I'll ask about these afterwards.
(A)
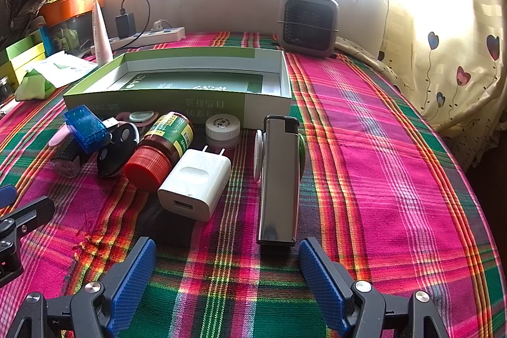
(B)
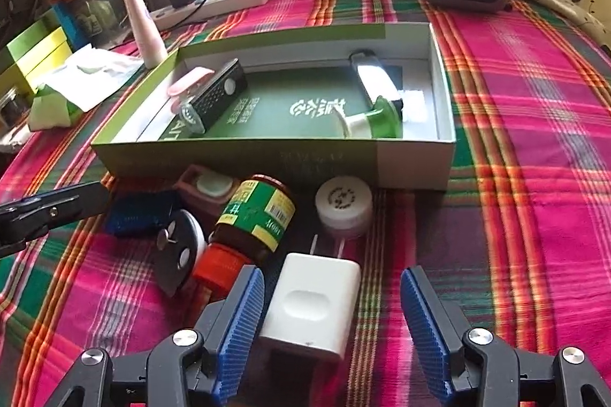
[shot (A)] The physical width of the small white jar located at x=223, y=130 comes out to 2.6 centimetres.
